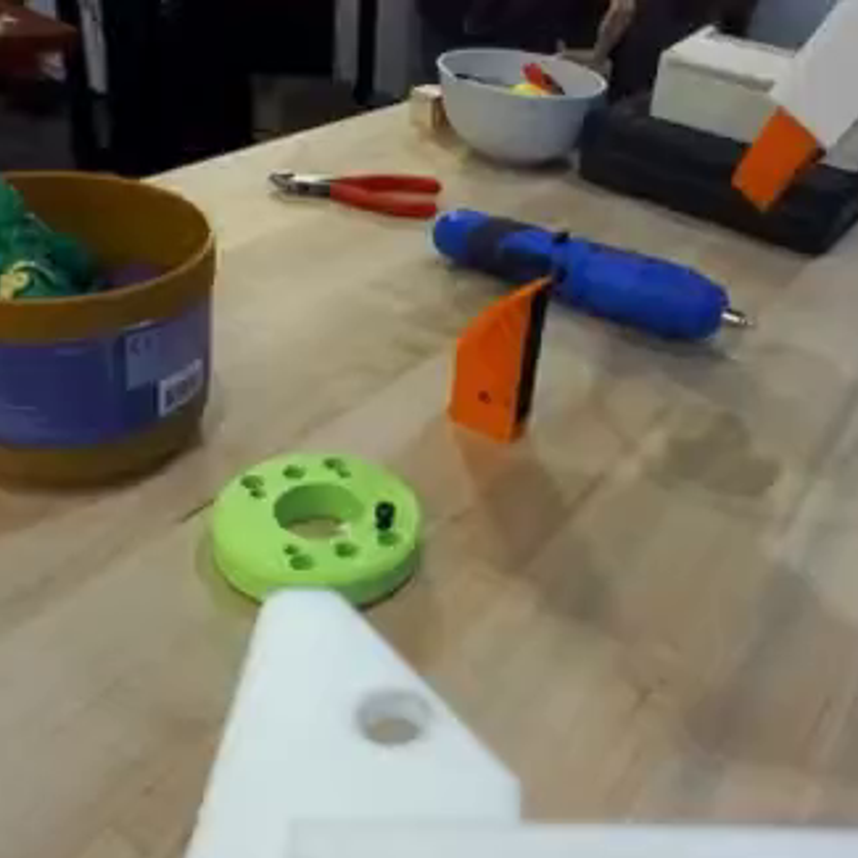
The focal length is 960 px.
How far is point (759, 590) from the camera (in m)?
0.44
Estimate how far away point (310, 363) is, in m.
0.55
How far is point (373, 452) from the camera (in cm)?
48.4
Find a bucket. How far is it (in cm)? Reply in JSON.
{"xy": [64, 378], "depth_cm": 39.0}
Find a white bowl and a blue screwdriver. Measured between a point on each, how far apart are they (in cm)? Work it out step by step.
White bowl: at (516, 128), depth ≈ 82.1 cm
Blue screwdriver: at (640, 291), depth ≈ 60.3 cm
Difference across the image ≈ 19.9 cm
Depth difference = 82.1 − 60.3 = 21.8 cm
Straight-line distance = √(difference across the image² + depth difference²) = √(19.9² + 21.8²) = 29.5 cm
